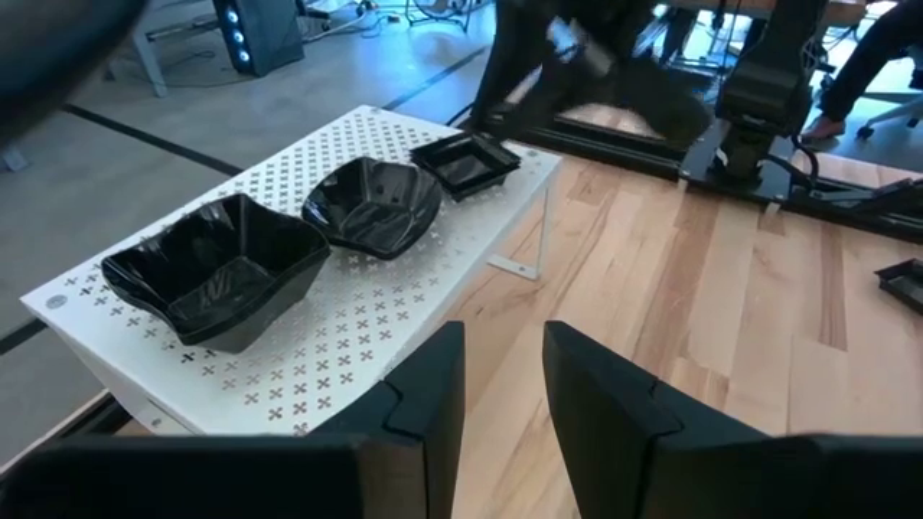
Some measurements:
- Does the white perforated rack at (361, 312) lie on the left-hand or right-hand side of the gripper?
= left
- The white perforated rack at (361, 312): still ahead of the fingertips after they advance 200 mm in the direction they face?
= No
